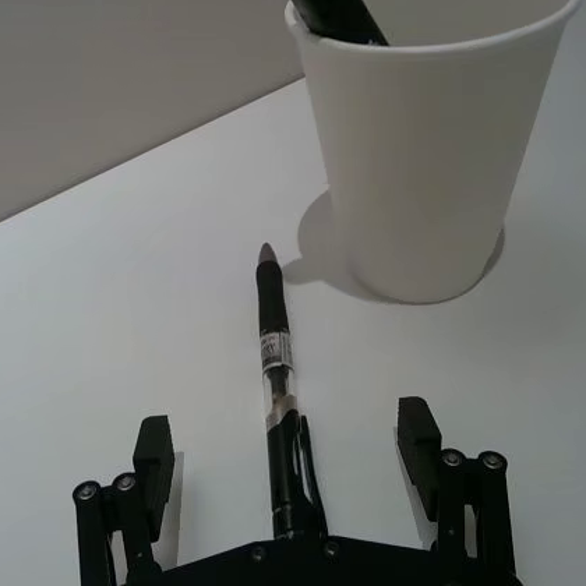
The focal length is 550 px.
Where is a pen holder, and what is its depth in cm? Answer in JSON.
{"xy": [429, 127], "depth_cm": 16.8}
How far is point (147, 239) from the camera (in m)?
0.294
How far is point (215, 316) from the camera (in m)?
0.252
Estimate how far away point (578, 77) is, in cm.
35.8
